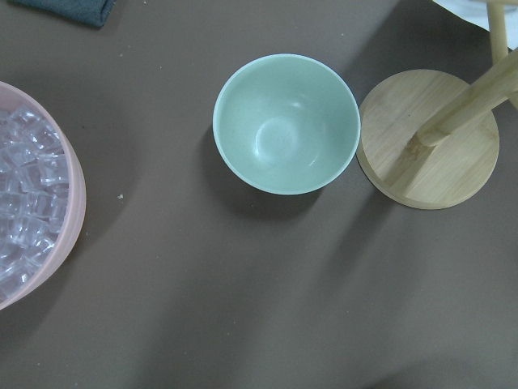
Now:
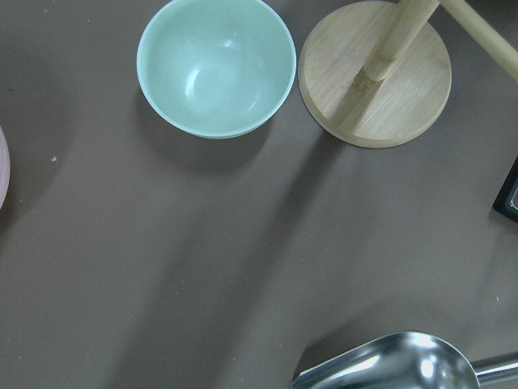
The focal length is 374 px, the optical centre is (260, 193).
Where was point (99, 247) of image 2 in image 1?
[158, 284]
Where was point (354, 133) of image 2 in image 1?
[405, 194]
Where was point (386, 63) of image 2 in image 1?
[442, 135]
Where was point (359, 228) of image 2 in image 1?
[404, 286]
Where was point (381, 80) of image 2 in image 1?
[433, 146]
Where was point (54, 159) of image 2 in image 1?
[121, 196]
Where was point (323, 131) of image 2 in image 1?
[374, 189]
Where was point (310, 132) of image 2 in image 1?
[362, 188]
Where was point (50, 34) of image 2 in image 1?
[124, 77]
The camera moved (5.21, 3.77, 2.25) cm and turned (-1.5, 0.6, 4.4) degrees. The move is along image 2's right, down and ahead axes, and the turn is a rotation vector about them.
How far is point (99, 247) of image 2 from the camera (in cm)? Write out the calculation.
Match in image 1: (158, 284)
Lens distortion: small
Corrected for the turn = (158, 284) rotated by (1.5, -0.6, -4.4) degrees = (161, 282)
Parallax in x = 161 - 99 = 62 px
Pixels from centre = 161 - 260 = -99 px
Depth = (focal length × move right - pixels from centre × move ahead) / parallax = (374 × 5.21 - (-99) × 2.25) / 62 = (1948.54 - (-222.75)) / 62 = 2171.29 / 62 = 35.0 cm
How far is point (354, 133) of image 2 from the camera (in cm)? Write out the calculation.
Match in image 1: (405, 194)
Lens distortion: small
Corrected for the turn = (405, 194) rotated by (1.5, -0.6, -4.4) degrees = (400, 173)
Parallax in x = 400 - 354 = 46 px
Pixels from centre = 400 - 260 = 140 px
Depth = (focal length × move right - pixels from centre × move ahead) / parallax = (374 × 5.21 - 140 × 2.25) / 46 = (1948.54 - 315) / 46 = 1633.54 / 46 = 35.5 cm
